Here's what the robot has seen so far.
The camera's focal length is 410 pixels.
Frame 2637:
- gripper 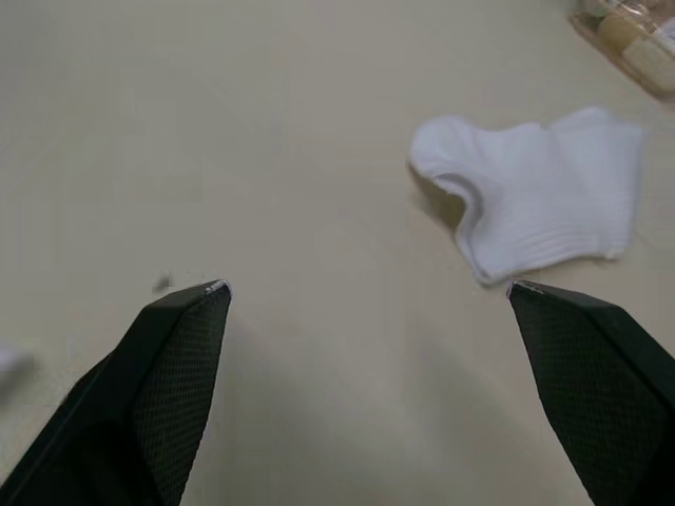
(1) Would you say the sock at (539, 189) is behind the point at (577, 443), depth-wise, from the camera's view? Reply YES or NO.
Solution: YES
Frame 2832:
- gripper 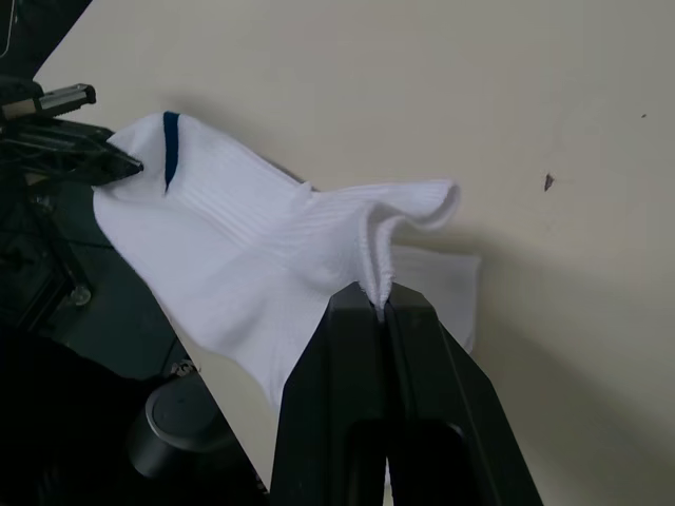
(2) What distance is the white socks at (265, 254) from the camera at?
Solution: 7.4 inches
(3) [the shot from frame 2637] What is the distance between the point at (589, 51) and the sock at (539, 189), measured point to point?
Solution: 10.4 inches
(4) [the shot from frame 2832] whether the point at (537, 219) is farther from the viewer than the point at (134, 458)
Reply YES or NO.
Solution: NO
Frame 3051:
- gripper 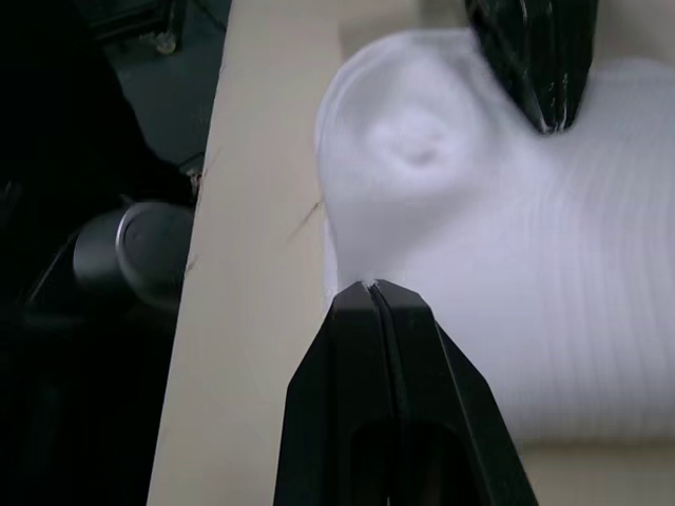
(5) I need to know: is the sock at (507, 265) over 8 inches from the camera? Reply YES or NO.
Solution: NO
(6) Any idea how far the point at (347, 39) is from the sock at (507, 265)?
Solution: 4.4 inches
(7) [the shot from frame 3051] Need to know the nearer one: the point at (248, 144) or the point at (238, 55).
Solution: the point at (248, 144)
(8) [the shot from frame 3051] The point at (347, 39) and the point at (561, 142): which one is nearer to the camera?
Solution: the point at (561, 142)
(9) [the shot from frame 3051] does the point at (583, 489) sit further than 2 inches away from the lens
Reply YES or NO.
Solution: YES
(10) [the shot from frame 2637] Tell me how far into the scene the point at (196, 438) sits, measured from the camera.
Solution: 3.1 inches
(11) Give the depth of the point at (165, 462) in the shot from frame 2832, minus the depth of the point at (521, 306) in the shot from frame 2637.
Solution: 8.9 inches
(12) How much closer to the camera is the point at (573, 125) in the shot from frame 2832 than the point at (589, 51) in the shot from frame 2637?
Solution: 9.3 inches
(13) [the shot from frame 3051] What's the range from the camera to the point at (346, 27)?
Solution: 6.4 inches
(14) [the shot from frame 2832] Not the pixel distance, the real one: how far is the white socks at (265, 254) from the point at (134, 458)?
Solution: 10.3 inches
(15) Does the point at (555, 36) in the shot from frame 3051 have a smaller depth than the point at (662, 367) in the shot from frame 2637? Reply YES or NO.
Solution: NO
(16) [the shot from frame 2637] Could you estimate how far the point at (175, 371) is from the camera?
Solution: 2.7 inches
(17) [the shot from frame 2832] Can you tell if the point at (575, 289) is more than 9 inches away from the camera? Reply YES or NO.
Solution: NO
